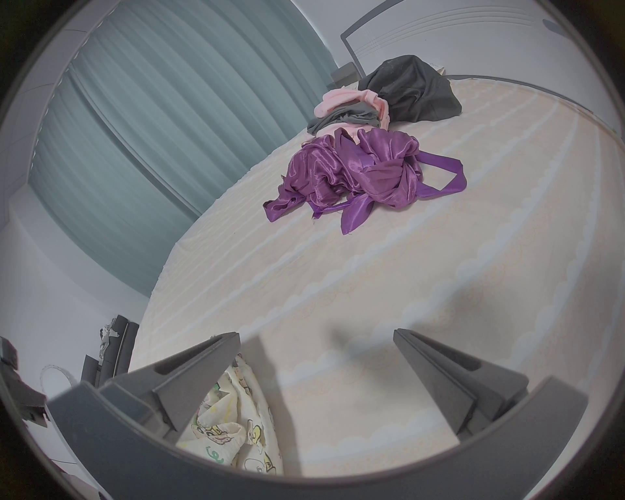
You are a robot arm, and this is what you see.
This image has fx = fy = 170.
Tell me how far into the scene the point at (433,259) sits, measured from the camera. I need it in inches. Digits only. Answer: 5.3
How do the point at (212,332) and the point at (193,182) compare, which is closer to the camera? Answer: point at (212,332)
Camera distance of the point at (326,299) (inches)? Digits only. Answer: 6.8
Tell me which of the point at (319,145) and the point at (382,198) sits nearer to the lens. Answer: point at (382,198)
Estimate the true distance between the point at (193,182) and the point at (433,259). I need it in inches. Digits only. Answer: 64.1
